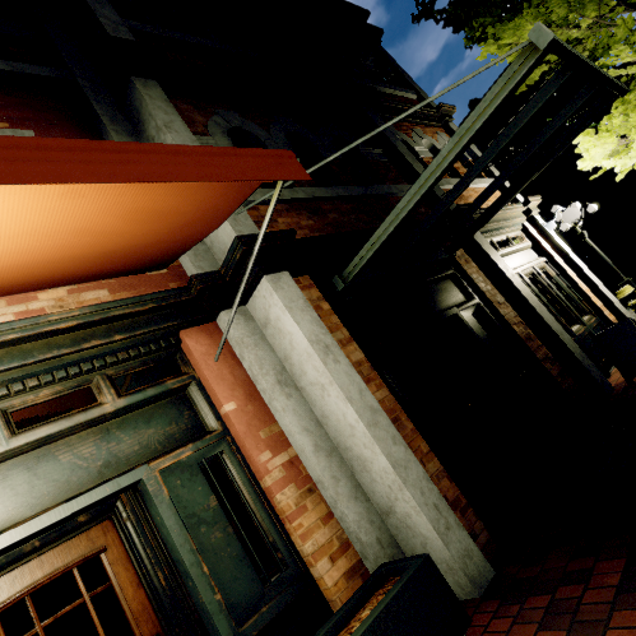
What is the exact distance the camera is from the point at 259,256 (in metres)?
3.81

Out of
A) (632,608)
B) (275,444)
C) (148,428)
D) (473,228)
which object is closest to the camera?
(632,608)

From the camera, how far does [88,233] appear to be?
8.02 ft

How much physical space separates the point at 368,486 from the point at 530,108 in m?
3.45

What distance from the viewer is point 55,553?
330cm

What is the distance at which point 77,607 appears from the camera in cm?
320

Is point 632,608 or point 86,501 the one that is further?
point 86,501

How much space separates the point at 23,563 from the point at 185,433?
164 centimetres

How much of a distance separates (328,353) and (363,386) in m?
0.43

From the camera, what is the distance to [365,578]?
319 centimetres

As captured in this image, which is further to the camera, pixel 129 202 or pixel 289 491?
pixel 289 491

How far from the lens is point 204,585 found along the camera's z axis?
2.71 meters

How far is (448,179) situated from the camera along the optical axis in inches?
296

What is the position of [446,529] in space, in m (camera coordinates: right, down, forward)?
(1.00, 1.66, 3.11)

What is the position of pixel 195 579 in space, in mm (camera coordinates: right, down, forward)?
(-852, 1822, 2707)

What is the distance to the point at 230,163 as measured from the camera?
2.11 m

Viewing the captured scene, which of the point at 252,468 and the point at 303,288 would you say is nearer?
the point at 252,468

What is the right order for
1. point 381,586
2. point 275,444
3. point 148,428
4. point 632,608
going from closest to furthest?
point 632,608
point 381,586
point 148,428
point 275,444

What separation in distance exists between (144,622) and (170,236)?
325 centimetres

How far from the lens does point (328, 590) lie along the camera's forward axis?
3.03 metres

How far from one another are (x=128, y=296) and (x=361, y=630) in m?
3.12

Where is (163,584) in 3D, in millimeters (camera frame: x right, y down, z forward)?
(-1347, 2331, 3388)

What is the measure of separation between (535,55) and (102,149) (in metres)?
2.74
